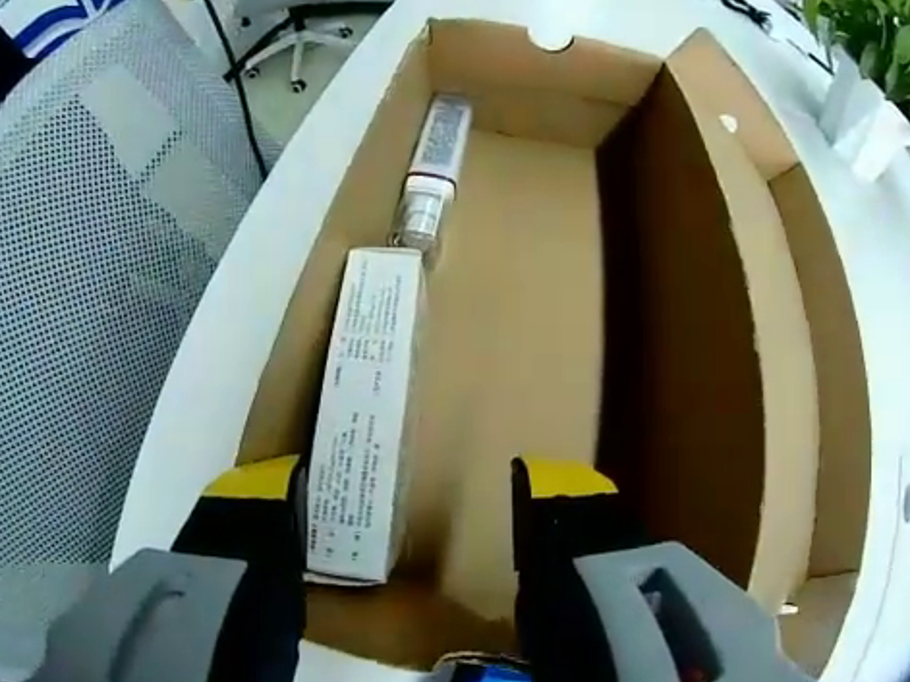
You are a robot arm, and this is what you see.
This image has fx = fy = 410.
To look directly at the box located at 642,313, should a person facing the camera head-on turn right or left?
Left
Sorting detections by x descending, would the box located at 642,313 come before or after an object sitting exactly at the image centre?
Before
